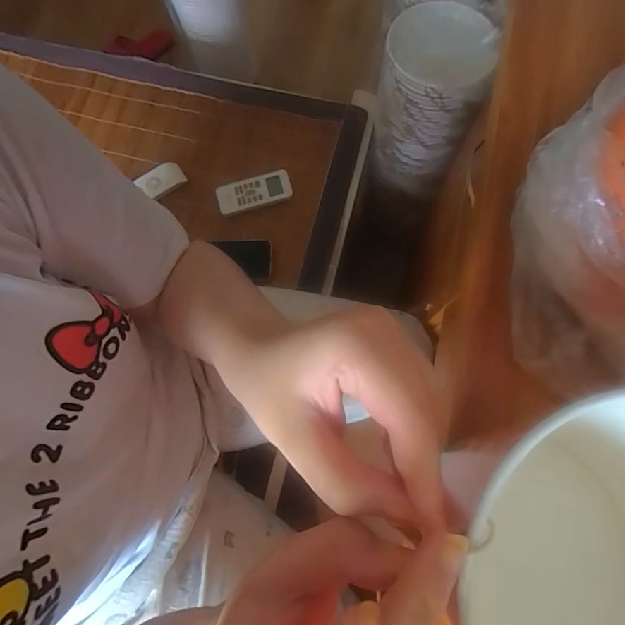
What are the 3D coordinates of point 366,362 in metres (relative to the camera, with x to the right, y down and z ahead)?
(0.021, 0.020, 0.155)

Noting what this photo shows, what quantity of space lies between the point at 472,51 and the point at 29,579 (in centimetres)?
74.3

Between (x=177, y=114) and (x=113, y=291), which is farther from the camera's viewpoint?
(x=177, y=114)

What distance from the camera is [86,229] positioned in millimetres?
273

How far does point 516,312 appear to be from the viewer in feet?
0.95

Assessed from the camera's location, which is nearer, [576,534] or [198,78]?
[576,534]

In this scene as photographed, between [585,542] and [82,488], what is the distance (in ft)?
1.14

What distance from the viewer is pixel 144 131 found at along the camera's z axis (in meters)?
0.75

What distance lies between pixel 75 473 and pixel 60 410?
52mm

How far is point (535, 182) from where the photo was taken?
272 mm

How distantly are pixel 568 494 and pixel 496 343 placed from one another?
0.11 meters

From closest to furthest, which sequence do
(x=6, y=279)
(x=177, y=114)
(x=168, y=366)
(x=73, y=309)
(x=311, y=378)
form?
(x=311, y=378)
(x=6, y=279)
(x=73, y=309)
(x=168, y=366)
(x=177, y=114)

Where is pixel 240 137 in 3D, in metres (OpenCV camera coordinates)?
(-0.135, -0.330, 0.747)

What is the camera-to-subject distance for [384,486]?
0.15m

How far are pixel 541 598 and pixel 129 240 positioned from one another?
1.247 feet

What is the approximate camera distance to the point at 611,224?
21.1 centimetres

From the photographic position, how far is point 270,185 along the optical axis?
69.8 centimetres

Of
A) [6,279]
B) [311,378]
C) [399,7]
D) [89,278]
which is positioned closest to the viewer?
[311,378]

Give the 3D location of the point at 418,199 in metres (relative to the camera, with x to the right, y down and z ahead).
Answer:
(0.249, -0.266, 0.928)

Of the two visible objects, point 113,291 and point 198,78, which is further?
point 198,78

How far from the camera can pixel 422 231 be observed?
0.98 meters

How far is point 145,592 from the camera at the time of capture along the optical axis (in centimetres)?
39.9
